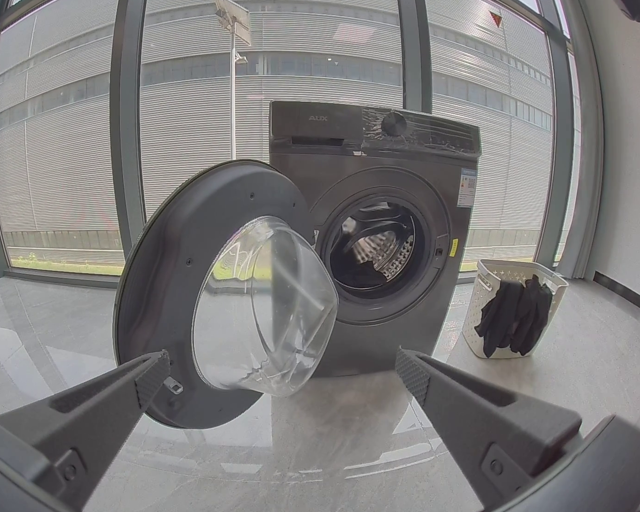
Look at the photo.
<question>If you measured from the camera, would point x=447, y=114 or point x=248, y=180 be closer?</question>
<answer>point x=248, y=180</answer>
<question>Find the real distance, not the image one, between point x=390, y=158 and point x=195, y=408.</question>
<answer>about 62.6 cm</answer>
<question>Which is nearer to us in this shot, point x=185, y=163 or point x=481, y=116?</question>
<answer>point x=185, y=163</answer>
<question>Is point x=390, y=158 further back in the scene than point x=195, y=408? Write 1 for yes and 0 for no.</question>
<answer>1</answer>
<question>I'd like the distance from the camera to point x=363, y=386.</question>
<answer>about 77.9 cm</answer>
